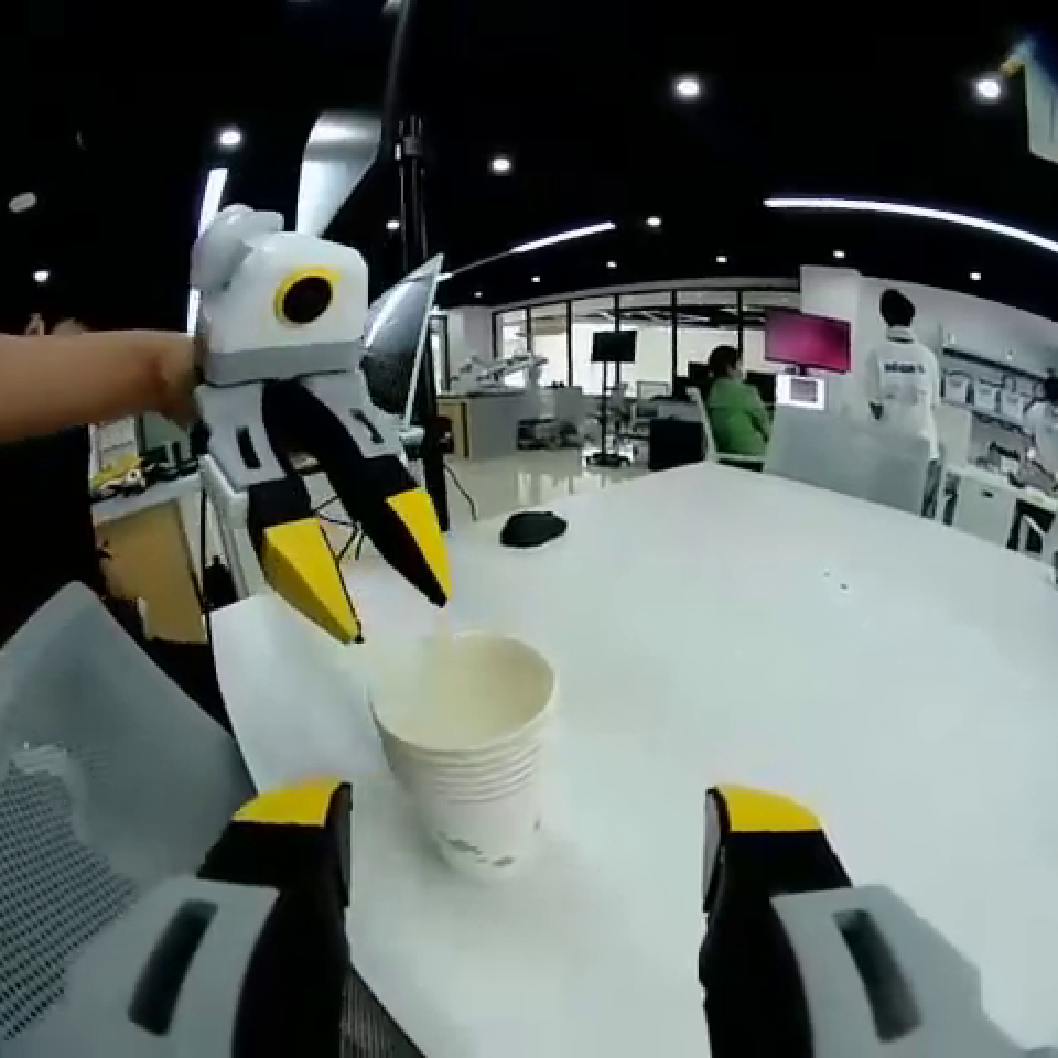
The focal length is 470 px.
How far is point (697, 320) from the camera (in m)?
4.784
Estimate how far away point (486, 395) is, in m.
4.774
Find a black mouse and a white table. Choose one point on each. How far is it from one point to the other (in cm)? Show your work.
Black mouse: pixel (530, 530), depth ≈ 63.0 cm
White table: pixel (834, 640), depth ≈ 38.4 cm
Offset across the image ≈ 32.5 cm
Depth offset = 63.0 − 38.4 = 24.6 cm
Distance = √(offset across the image² + depth offset²) = √(32.5² + 24.6²) = 40.8 cm
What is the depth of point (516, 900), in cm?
18.7
